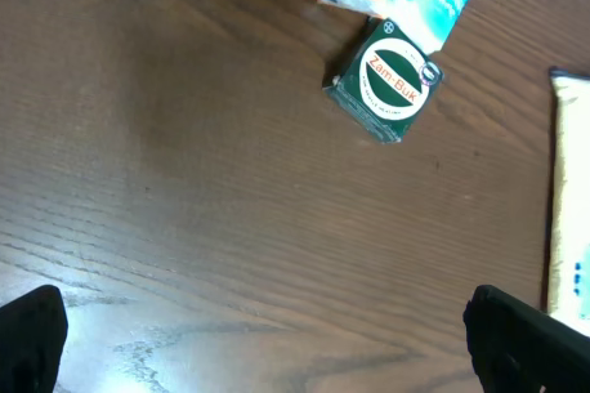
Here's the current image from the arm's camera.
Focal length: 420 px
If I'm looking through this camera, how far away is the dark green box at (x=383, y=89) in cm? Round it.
28 cm.

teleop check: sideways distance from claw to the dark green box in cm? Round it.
8 cm to the right.

